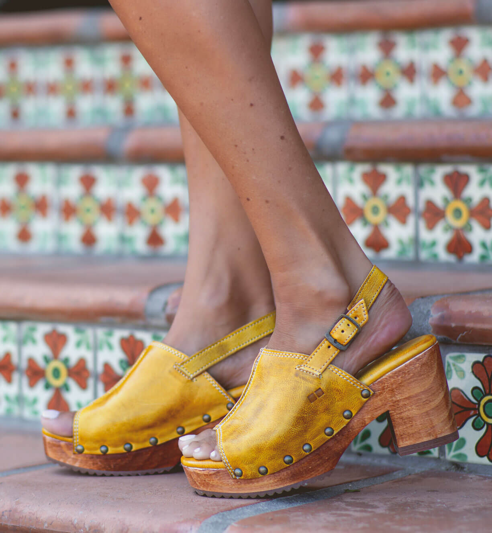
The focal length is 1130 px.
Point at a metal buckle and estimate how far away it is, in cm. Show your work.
Location: (336, 342)
Edges: (334, 346), (352, 318)
Size in the image = √((352 - 334)² + (346 - 318)²) = 33 px
True size ≈ 2.8 cm
Depth = focal length · true size / size in the image = 1130 · 2.8 / 33 = 95.9 cm
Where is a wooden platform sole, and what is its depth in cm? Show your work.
Location: (392, 395)
Edges: (200, 493), (447, 389)
Size in the image = √((447 - 200)² + (493 - 389)²) = 268 px
True size ≈ 22.9 cm
Depth = focal length · true size / size in the image = 1130 · 22.9 / 268 = 96.6 cm
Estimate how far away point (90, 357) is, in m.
1.281
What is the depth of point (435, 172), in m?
1.385
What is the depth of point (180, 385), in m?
1.040
